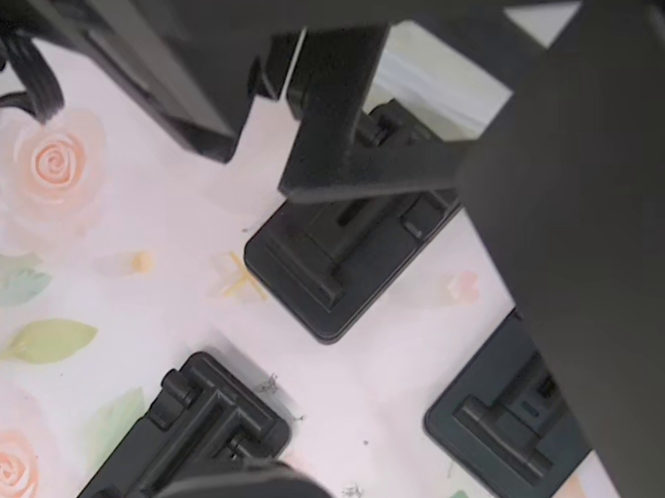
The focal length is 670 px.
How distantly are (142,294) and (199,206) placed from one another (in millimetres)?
58

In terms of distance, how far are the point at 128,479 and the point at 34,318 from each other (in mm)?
113

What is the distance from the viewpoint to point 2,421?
35.6 centimetres

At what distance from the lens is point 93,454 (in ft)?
1.14

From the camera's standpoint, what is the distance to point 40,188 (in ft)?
1.31

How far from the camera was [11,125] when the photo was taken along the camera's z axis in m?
0.41

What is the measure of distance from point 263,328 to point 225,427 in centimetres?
6.2

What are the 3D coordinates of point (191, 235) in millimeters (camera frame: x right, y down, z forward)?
(-83, -6, 387)

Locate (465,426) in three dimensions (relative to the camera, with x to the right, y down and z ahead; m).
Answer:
(0.064, 0.084, 0.332)

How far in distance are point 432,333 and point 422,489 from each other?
0.08 m

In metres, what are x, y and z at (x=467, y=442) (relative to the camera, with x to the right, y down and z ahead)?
(0.065, 0.091, 0.331)

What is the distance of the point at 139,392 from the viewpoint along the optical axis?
14.13 inches

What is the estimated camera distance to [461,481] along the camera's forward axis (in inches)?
13.32

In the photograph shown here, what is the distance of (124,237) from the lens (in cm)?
38.8

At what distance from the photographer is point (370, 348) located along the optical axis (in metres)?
0.36

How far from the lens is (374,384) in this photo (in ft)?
1.17
